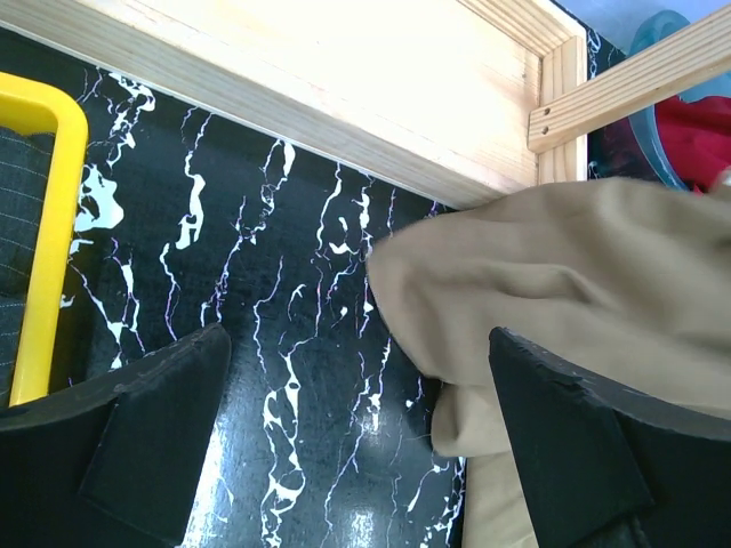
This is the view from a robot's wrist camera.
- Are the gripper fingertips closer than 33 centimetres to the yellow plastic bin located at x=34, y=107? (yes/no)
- yes
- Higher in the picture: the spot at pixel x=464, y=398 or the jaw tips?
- The jaw tips are higher in the picture.
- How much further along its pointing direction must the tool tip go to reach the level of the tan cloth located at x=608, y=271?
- Around 122 millimetres to go.
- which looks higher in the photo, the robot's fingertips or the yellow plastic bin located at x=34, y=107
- The yellow plastic bin located at x=34, y=107 is higher in the photo.
